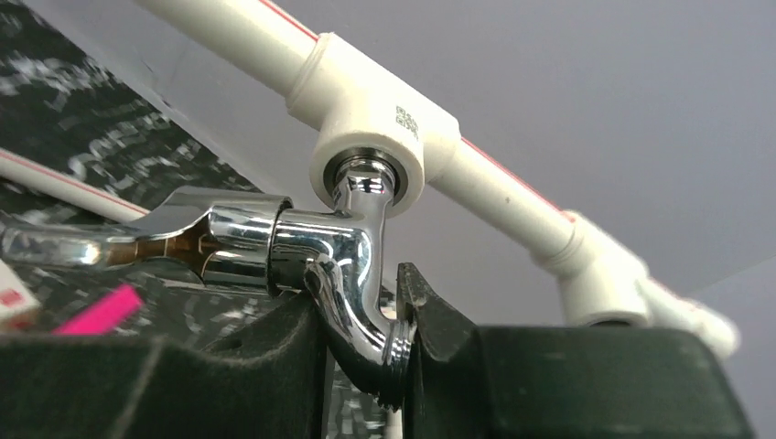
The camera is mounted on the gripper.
What is the lateral distance, with direction, from the gripper tips to the pink strip? (Unit: cm)
27 to the left

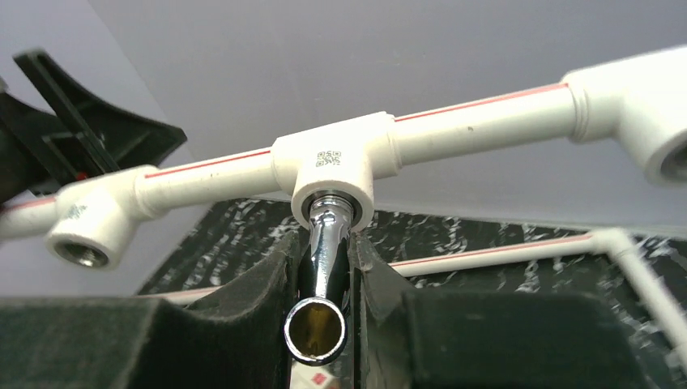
What is the lateral distance, with direction, from the gripper tips to the white pipe at <528, 117>? (Unit: cm)
9 to the right

